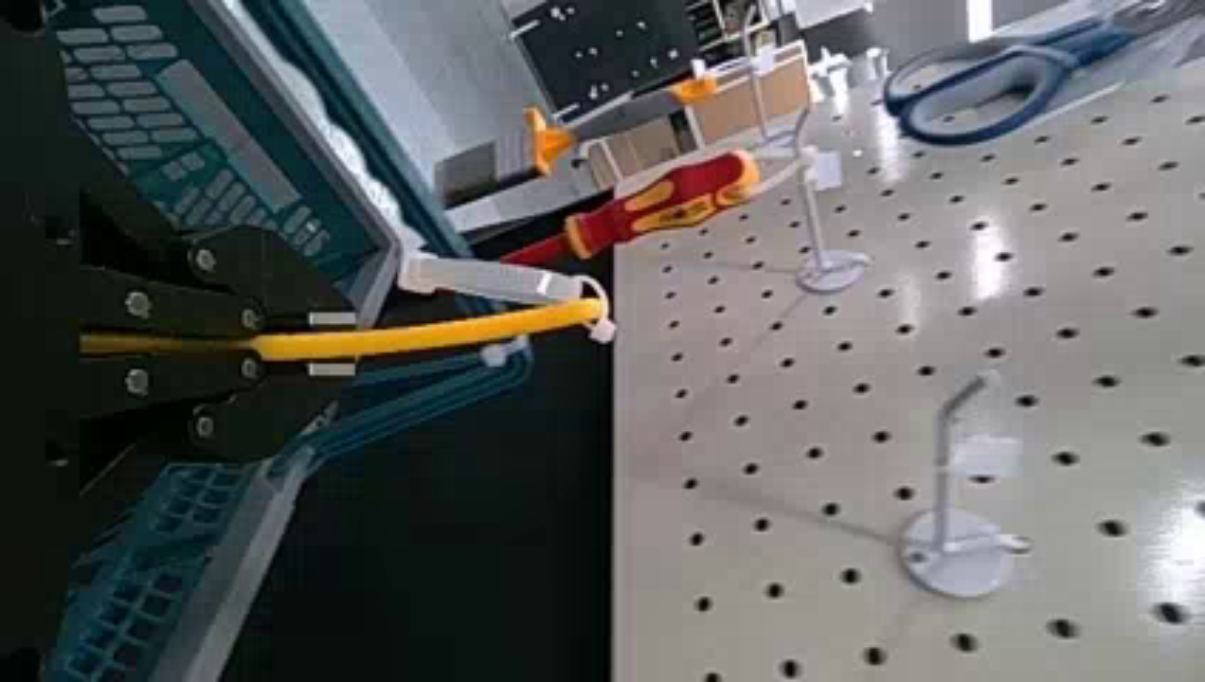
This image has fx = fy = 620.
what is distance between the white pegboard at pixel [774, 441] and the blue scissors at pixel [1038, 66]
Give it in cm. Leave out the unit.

19.3

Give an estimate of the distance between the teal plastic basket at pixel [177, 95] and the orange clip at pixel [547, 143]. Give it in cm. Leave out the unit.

23.7

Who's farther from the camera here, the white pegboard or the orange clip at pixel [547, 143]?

orange clip

